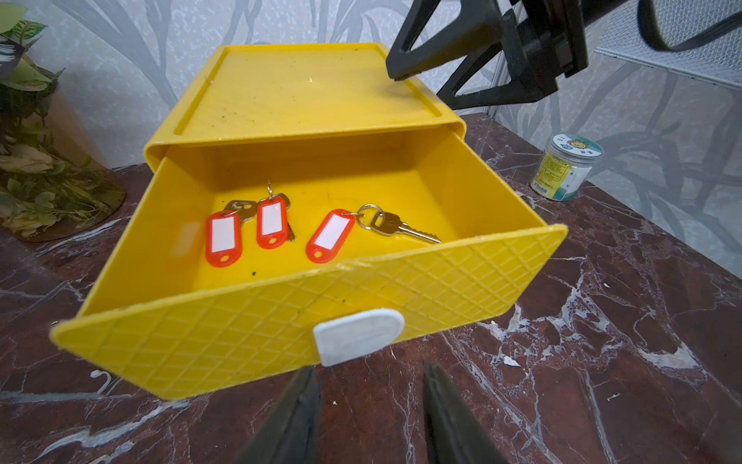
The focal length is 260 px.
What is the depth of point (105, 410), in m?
0.247
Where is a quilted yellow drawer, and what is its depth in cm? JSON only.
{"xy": [241, 321], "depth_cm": 9.7}
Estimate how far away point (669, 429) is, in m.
0.251
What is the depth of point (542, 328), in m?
0.317
